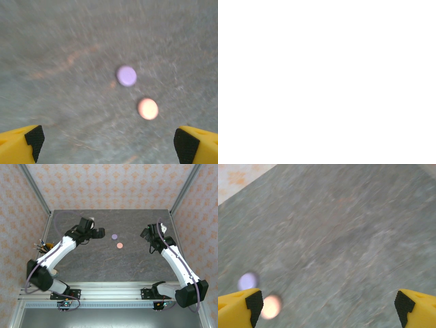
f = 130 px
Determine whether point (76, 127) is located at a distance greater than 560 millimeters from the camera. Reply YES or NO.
NO.

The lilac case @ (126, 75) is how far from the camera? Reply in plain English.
Approximately 316 millimeters.

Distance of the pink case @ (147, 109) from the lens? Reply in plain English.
It's about 314 millimeters away.

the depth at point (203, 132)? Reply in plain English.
Point (203, 132) sits about 76 millimeters away.

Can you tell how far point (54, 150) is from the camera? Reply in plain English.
Depth: 252 millimeters.

